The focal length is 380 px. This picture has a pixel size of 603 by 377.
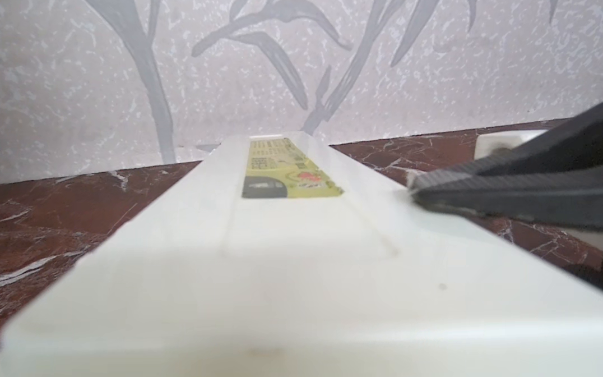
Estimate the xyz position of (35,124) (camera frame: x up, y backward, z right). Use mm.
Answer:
(79, -498, -357)

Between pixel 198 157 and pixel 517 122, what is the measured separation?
528 millimetres

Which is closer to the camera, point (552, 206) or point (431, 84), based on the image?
point (552, 206)

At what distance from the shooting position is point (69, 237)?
1.283 feet

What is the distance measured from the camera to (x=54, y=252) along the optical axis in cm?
37.1

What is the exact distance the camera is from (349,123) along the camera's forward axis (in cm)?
59.5

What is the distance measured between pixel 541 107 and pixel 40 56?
29.26 inches

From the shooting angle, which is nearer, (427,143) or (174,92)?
(174,92)

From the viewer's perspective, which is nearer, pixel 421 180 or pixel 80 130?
pixel 421 180

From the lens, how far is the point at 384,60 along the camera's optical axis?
0.565 metres

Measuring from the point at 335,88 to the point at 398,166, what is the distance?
0.147 meters

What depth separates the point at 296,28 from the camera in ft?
1.709

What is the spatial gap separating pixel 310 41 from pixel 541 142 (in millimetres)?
469

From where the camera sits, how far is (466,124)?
639 mm

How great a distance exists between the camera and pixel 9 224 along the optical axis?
1.354 ft

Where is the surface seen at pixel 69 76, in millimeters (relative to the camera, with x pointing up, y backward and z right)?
(133, -484, -299)

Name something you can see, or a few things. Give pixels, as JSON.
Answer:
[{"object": "dispenser", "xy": [273, 295]}]

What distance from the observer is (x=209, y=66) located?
517mm
